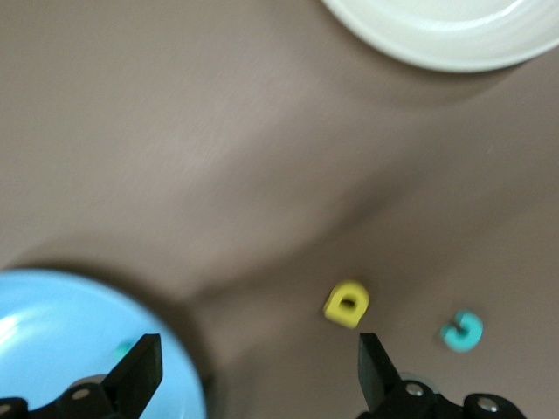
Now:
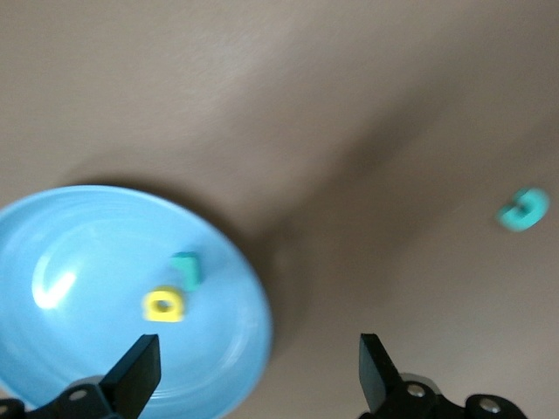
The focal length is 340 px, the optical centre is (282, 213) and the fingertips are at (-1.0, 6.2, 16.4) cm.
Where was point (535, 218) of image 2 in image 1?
[473, 342]
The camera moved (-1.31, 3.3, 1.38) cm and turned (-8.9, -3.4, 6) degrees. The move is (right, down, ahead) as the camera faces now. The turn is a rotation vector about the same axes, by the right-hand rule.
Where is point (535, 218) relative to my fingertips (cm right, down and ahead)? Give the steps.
In image 1: (473, 342)
Lens distortion: small
With the camera's turn undone = (473, 342) rotated by (8.9, 3.4, -6) degrees = (502, 267)
Disparity in y = 267 - 218 = 49 px
Pixels from centre = 267 - 213 = 54 px
Depth = (focal length × move down - pixels from centre × move ahead) / disparity = (340 × 3.3 - 54 × 1.38) / 49 = (1122 - 74.52) / 49 = 1047.48 / 49 = 21.4 cm
Right of the camera ≈ 16.2 cm
Down from the camera ≈ 0.3 cm
From the fingertips = (right, down, depth) - fingertips = (16.2, 0.3, 21.4) - (-1.0, 6.2, 16.4) = (17.2, -5.9, 5.0) cm
Is that point where the fingertips would close? no
